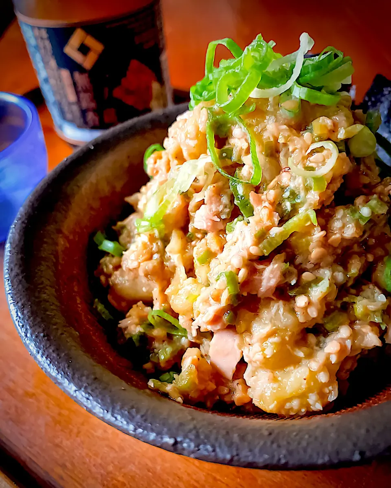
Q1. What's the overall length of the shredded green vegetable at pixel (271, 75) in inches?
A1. 1.9 inches

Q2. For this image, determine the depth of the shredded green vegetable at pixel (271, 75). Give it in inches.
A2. 7.8 inches

